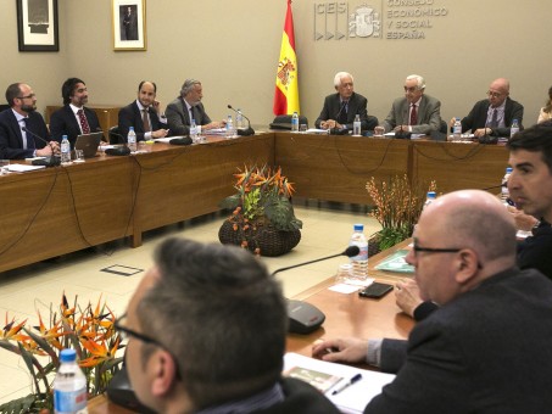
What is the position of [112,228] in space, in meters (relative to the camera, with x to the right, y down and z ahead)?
(-1.24, 0.16, 6.02)

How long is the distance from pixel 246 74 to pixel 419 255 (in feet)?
27.0

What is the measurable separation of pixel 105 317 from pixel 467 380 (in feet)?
3.87

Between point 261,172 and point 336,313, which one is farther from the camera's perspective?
point 261,172

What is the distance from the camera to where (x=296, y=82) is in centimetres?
938

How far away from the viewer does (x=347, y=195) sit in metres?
7.50

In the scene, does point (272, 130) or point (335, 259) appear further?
point (272, 130)

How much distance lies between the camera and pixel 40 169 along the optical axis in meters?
5.34

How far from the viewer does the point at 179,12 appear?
10.1 metres

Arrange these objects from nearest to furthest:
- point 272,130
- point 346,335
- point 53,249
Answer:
1. point 346,335
2. point 53,249
3. point 272,130

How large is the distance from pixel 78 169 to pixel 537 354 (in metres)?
4.56

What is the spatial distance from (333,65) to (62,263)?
15.0 ft

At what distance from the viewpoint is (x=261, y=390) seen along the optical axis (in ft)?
3.69

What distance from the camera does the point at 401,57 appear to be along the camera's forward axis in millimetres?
8766

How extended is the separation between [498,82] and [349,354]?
5841 millimetres

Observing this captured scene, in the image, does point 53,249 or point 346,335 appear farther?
point 53,249

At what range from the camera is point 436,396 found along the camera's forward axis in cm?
152

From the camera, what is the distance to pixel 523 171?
8.07ft

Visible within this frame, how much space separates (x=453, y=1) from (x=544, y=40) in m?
1.00

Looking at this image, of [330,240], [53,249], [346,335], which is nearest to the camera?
[346,335]

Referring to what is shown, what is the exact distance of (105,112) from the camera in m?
10.4

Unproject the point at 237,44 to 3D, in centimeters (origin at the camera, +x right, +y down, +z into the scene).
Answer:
(-48, -200, 979)

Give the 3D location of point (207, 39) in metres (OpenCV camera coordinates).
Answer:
(-0.86, -2.10, 10.00)
